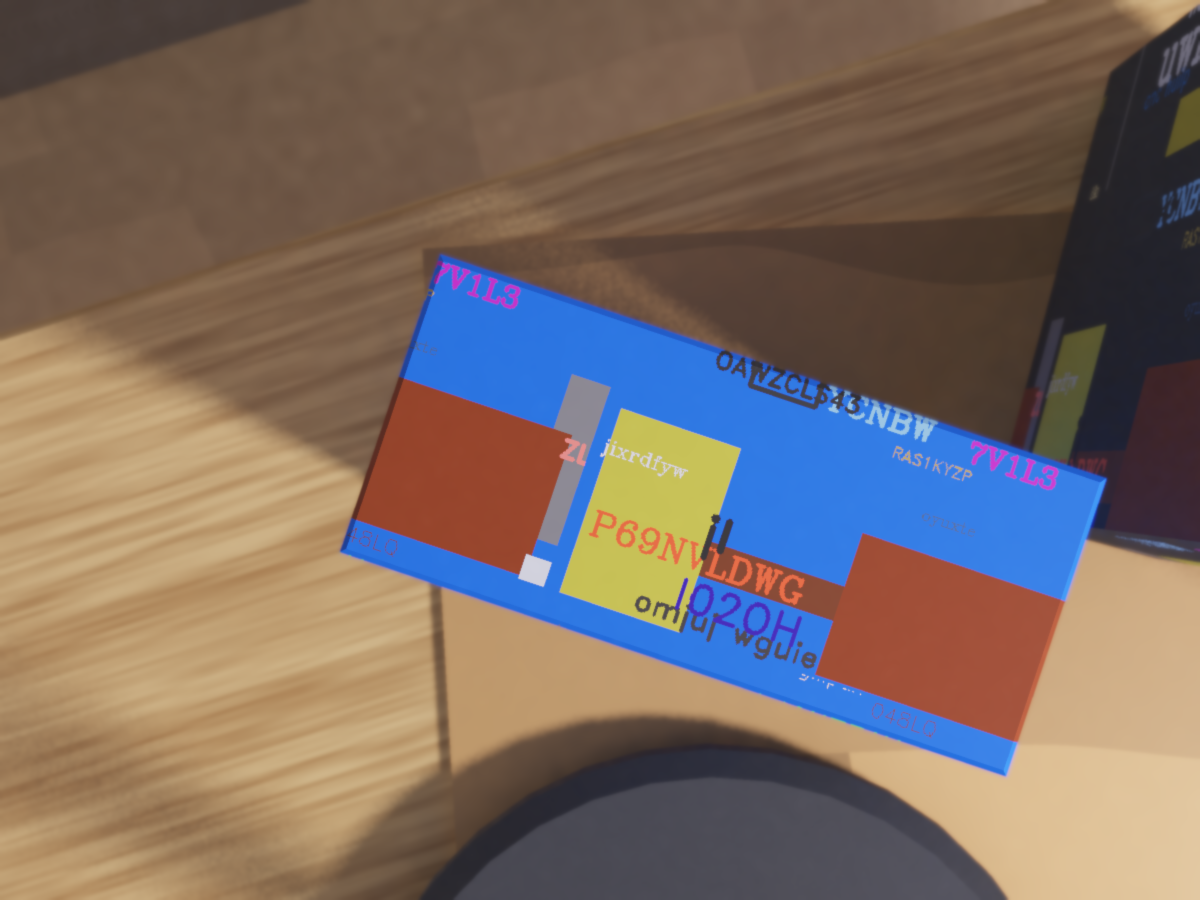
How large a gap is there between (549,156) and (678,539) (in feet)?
3.436

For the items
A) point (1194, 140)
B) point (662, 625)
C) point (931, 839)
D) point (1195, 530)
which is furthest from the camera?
point (931, 839)

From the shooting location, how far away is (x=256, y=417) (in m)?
0.406

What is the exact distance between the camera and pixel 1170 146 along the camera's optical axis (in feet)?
1.103

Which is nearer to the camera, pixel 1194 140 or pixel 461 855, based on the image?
pixel 1194 140

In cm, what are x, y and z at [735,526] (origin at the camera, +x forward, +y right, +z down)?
(24.1, 1.7, 1.0)

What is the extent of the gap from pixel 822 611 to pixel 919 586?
0.042 ft

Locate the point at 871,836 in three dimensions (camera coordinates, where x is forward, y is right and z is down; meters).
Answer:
(0.385, 0.055, 0.079)

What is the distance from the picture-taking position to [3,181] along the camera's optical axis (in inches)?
49.86

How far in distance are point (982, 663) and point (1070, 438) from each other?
0.396 feet

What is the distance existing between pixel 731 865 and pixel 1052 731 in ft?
0.250

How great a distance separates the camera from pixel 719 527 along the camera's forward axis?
9.50 inches

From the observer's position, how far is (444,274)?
0.792ft

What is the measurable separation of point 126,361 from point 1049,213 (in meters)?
0.201

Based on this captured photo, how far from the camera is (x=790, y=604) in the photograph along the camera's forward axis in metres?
0.241

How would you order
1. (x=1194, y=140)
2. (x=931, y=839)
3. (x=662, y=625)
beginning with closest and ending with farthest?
(x=662, y=625) < (x=1194, y=140) < (x=931, y=839)

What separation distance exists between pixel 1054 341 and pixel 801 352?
5.3 cm

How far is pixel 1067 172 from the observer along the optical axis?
0.407 metres

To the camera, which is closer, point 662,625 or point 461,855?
point 662,625

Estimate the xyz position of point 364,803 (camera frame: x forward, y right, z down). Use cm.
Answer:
(40.6, -5.1, 7.6)

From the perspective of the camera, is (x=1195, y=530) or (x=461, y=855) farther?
(x=461, y=855)

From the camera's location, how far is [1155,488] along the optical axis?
0.952 ft

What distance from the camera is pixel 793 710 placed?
403mm
